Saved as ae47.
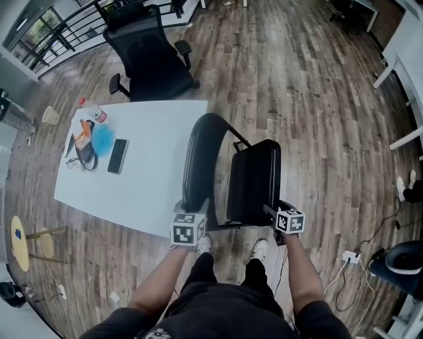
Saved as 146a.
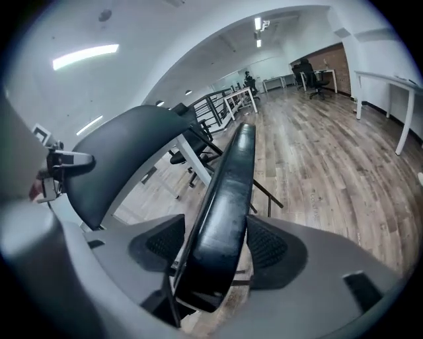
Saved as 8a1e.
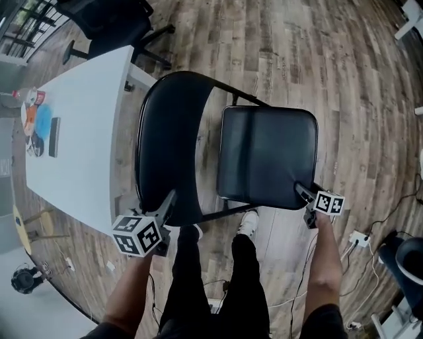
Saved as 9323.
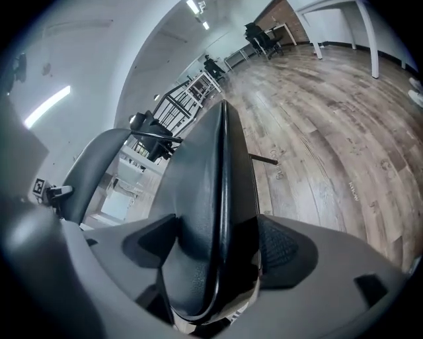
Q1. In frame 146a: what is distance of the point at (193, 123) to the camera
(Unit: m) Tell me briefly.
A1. 1.49 meters or so.

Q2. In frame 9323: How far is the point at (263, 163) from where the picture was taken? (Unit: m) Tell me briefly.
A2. I'd say 0.60 meters.

